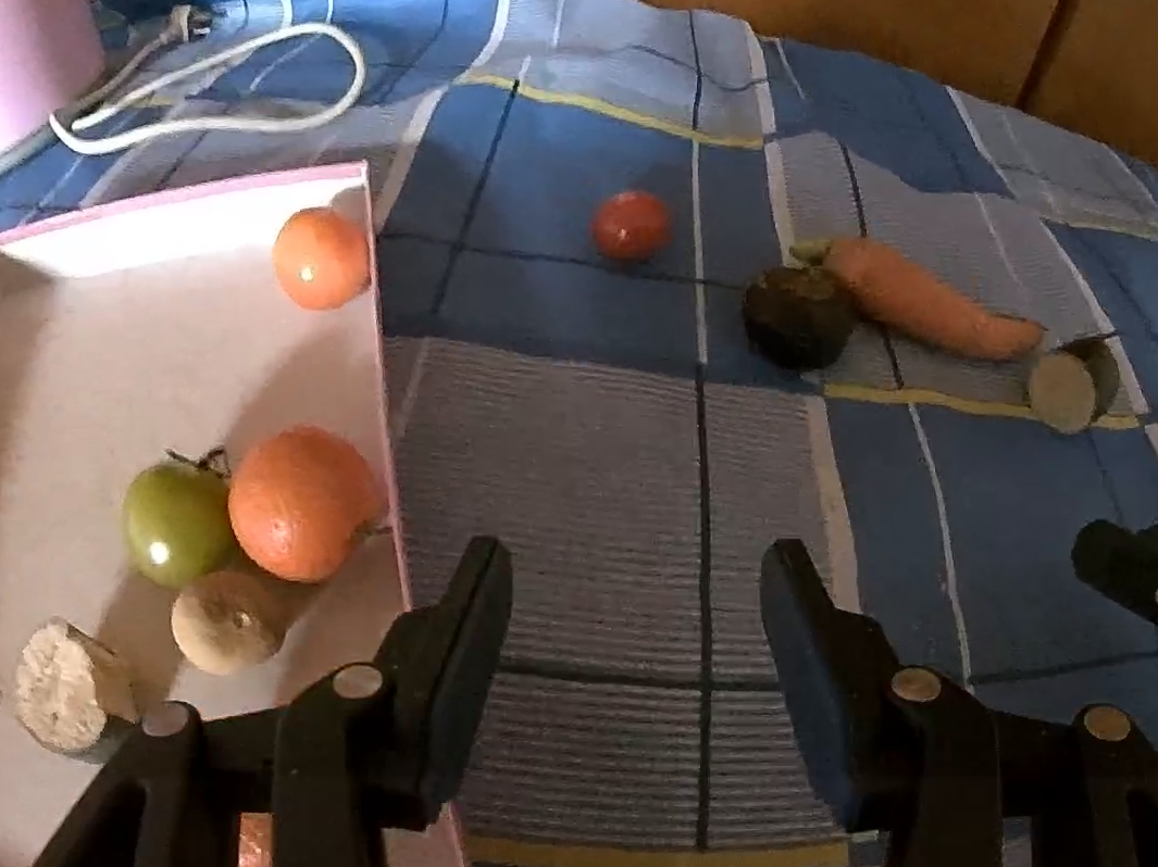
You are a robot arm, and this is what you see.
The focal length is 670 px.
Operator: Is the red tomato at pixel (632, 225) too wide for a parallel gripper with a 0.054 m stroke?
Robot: no
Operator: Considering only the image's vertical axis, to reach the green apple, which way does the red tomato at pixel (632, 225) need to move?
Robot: down
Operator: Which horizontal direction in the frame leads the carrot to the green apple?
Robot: left
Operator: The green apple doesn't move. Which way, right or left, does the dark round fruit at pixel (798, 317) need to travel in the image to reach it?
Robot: left
